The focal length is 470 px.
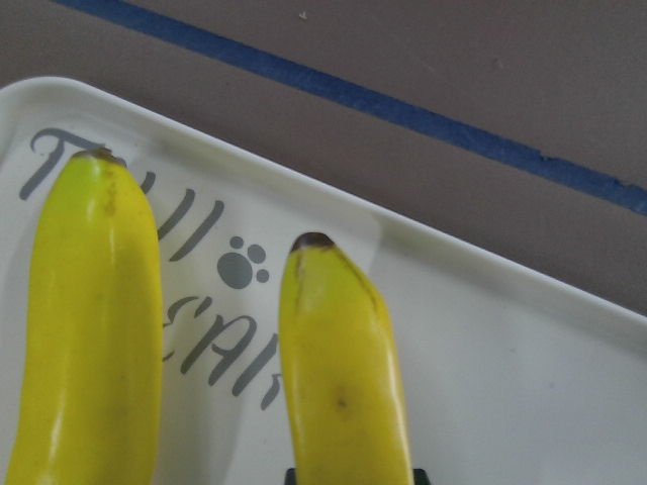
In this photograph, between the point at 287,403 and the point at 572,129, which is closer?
the point at 287,403

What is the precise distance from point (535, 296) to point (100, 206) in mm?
154

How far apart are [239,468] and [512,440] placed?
0.328 ft

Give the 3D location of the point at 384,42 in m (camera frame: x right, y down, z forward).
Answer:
(0.024, -0.080, 0.187)

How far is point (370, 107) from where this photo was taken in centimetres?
18.5

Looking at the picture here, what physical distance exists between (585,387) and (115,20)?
230 millimetres

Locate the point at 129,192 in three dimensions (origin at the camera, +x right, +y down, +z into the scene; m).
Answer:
(-0.064, -0.017, 0.156)

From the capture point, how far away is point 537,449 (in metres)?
0.17

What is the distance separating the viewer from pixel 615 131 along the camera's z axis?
184 millimetres

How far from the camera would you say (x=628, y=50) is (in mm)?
187

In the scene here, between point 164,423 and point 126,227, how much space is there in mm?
74

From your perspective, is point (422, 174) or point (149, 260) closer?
point (149, 260)

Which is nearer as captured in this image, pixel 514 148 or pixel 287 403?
pixel 287 403

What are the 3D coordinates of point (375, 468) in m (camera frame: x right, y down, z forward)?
(0.014, 0.060, 0.127)

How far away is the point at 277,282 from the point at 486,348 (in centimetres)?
8.2

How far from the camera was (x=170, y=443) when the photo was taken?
0.17 metres

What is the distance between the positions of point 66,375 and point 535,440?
0.16 meters

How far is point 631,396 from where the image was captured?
173 mm

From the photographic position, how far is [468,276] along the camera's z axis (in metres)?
0.18

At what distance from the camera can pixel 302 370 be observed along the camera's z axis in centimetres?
13.7

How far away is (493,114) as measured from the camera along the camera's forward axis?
185 millimetres
